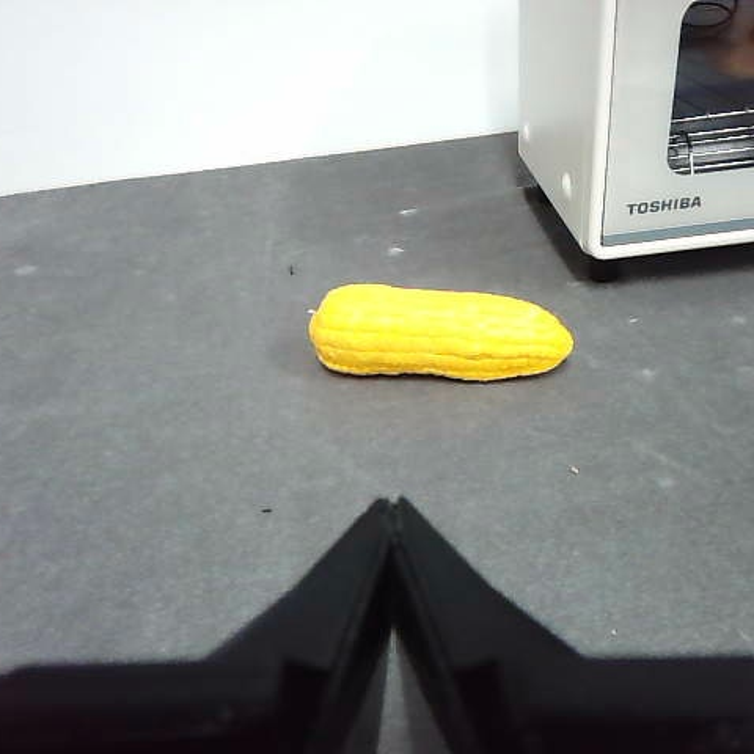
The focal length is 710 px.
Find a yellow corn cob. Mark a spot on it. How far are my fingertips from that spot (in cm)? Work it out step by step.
Where the fingertips would meet: at (396, 549), depth: about 12.3 cm
Yellow corn cob: at (369, 329), depth: about 36.2 cm
Ahead = object depth - fingertip depth = 36.2 - 12.3 = 23.9 cm
Right of the fingertips: about -1.1 cm
Down from the fingertips: about -5.5 cm
Distance = sqrt(ahead^2 + right^2 + down^2) = sqrt(23.9^2 + (-1.1)^2 + (-5.5)^2) = 24.5 cm
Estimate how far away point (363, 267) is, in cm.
50.4
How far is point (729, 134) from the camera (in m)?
0.38
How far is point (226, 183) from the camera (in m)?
0.70
